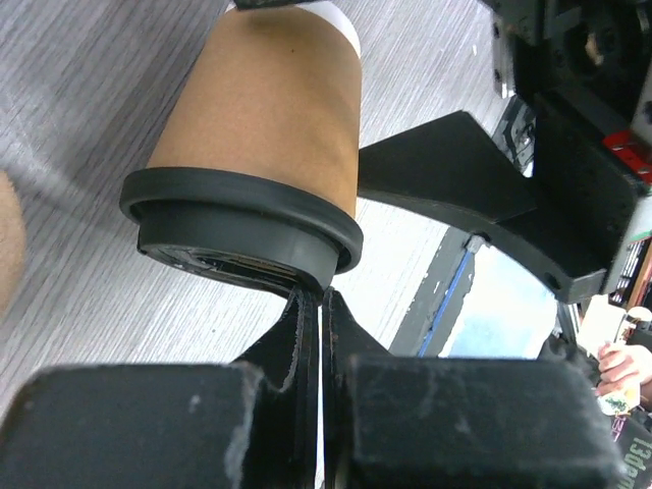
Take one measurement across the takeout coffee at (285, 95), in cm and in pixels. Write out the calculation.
Real span ≈ 6.3 cm
Edge pixels: (191, 73), (358, 113)
Span in the image = √((358 - 191)² + (113 - 73)²) = 172 px
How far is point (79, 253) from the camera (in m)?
0.163
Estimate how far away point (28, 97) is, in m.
0.139
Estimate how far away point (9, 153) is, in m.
0.139
